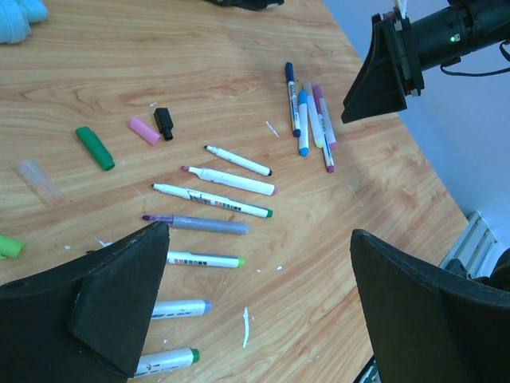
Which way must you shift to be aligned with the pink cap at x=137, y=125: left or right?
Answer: left
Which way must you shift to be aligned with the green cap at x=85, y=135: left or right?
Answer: left
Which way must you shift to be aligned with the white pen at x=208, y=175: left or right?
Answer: left
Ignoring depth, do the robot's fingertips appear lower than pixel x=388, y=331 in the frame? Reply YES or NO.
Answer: NO.
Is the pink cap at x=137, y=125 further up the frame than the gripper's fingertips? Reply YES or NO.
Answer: YES.
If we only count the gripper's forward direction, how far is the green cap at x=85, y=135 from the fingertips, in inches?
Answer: Approximately 4.9 in.
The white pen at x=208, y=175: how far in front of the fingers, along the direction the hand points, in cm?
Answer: Approx. 13.7 cm.
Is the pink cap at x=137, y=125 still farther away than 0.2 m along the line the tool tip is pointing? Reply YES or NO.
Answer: NO.
